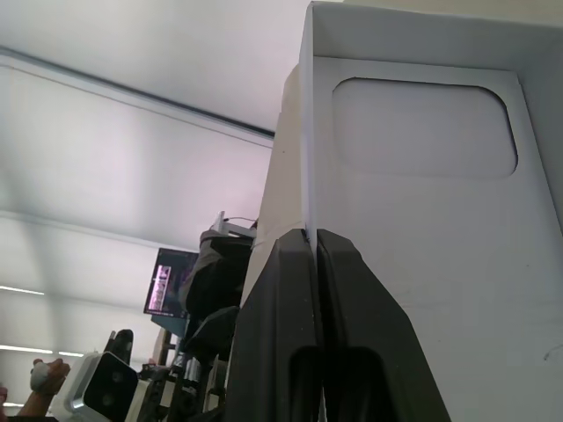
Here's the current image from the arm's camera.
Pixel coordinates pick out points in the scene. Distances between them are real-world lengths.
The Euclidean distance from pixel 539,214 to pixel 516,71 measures 6.9 centimetres.
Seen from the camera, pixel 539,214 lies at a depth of 13.3 centimetres.
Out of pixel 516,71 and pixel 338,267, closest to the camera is pixel 338,267.
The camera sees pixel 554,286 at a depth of 12.0 centimetres.
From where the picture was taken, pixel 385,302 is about 6.7 centimetres away.
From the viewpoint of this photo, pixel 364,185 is 13.0 centimetres away.
